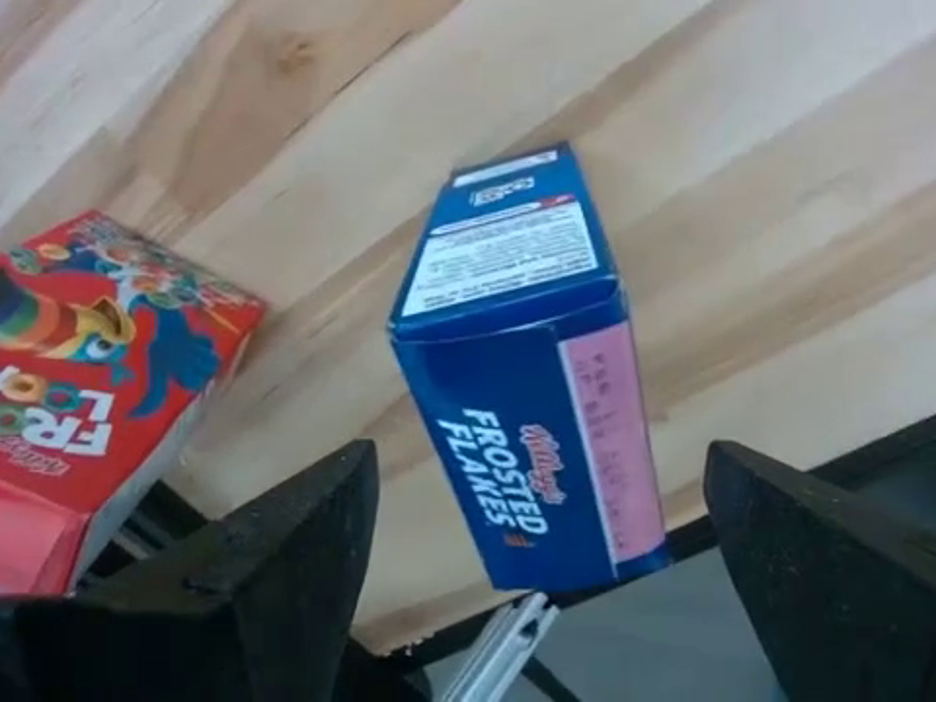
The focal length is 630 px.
Left/right offset of the red box @ (36, 418) with respect to the end effector in inches? Answer in a sentence.
I'd say 5 inches left.
How far is the red box @ (36, 418) from me, looking through this camera in inches? Answer in a sentence.
Its depth is about 6 inches.
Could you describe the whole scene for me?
A small blue Kellogg's Frosted Flakes box sits on a light wooden surface between two dark gripper fingers. To the left is a red Froot Loops box with a colorful cartoon bird on it, partly cut off by the edge of the photo. Below the wood's dark edge there is a gray area and a silvery metal bar.
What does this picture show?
It shows a close view of two small cereal boxes, one blue and one red, on a pale wooden surface, with a dark gripper reaching in from the bottom.
